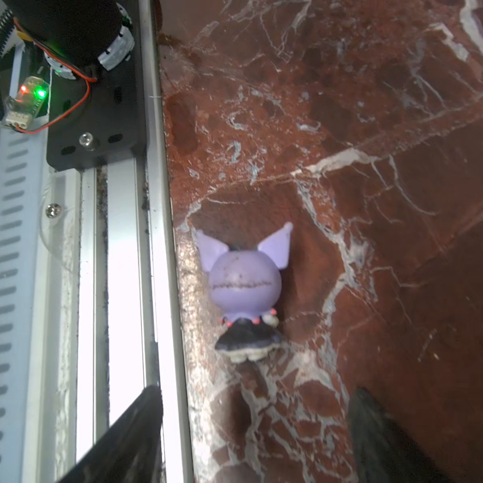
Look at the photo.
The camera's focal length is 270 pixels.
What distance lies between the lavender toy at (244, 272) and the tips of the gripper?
5.2 centimeters
